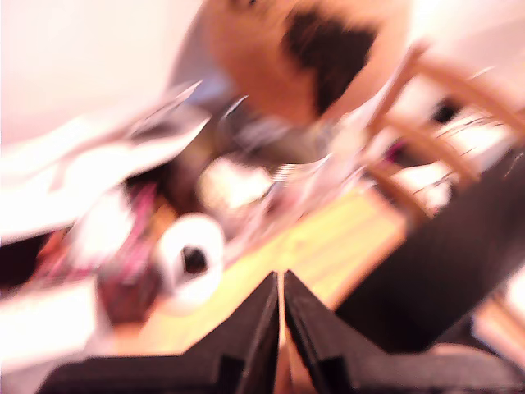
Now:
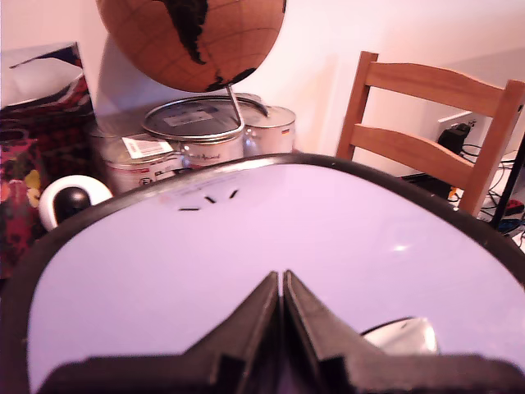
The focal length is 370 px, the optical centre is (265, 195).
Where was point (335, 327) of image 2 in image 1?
on the gripper
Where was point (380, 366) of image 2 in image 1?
on the gripper
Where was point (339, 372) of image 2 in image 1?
on the gripper
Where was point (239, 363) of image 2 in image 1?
on the gripper
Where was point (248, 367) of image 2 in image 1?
on the gripper
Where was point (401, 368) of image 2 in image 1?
on the gripper
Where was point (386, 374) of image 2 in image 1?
on the gripper
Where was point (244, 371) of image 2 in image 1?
on the gripper
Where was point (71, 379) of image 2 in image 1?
on the gripper
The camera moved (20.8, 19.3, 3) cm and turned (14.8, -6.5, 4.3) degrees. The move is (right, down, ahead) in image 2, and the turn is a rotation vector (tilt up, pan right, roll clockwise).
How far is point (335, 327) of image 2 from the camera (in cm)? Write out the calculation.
Match in image 1: it moves with the camera, so can't triangulate
Depth by eye: about 9.0 cm
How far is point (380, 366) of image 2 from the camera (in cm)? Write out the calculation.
Match in image 1: it moves with the camera, so can't triangulate
Depth by eye: about 5.5 cm
